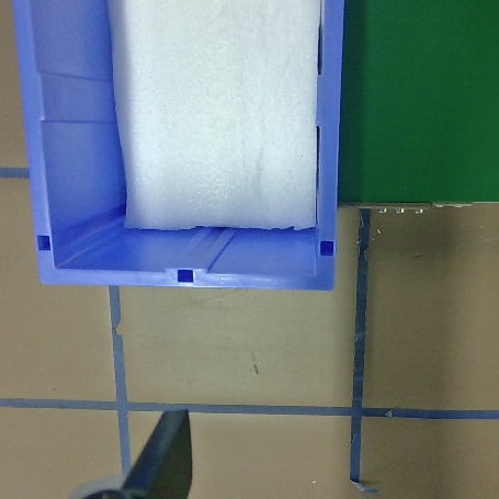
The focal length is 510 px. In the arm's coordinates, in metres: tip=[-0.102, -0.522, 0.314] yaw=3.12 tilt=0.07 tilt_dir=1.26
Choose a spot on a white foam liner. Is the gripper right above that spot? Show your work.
White foam liner: pixel (218, 94)
Going straight down, the gripper lands at: (328, 273)
Error right in the picture ≈ -0.086 m
Error up in the picture ≈ 0.127 m
Picture right, in the arm's axes = (cos(yaw), sin(yaw)) = (cos(3.12), sin(3.12)) = (-1.000, 0.022)
Picture up, in the arm's axes = (-sin(yaw), cos(yaw)) = (-0.022, -1.000)
Move = error right × picture right + error up × picture up = -0.086 × (-1.000, 0.022) + 0.127 × (-0.022, -1.000) = (0.083, -0.129) m
Goal = tip + move = (-0.102, -0.522) + (0.083, -0.129) = (-0.019, -0.651) m
Distance to move = √(0.083² + (-0.129)²) = 0.153 m
Lined up (within 0.02 m)? 0.153 ≥ 0.02, so no
